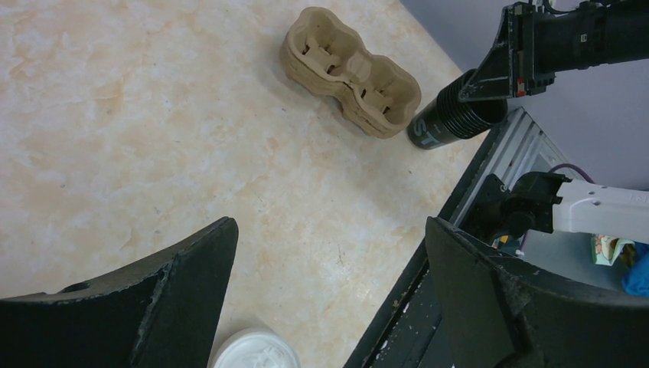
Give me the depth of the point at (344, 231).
19.2 in.
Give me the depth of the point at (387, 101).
21.0 in.
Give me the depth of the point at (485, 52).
27.9 in.
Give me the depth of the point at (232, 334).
15.5 in.
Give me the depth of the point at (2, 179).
13.5 in.
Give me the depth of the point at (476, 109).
20.1 in.
